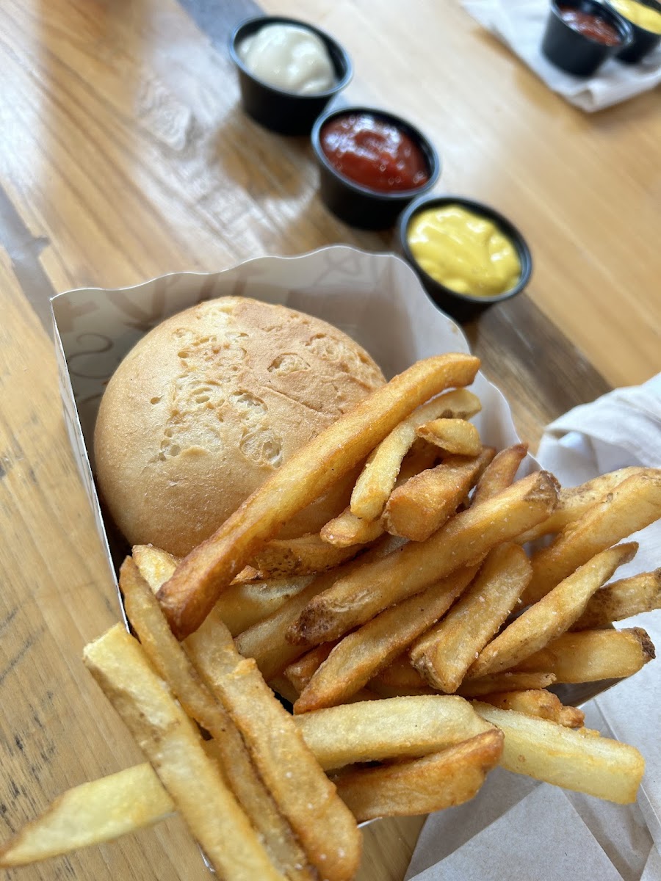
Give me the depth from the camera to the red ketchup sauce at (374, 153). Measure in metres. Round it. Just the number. 0.45
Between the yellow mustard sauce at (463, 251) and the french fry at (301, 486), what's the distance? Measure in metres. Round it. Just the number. 0.19
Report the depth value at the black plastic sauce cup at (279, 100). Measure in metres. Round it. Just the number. 0.46
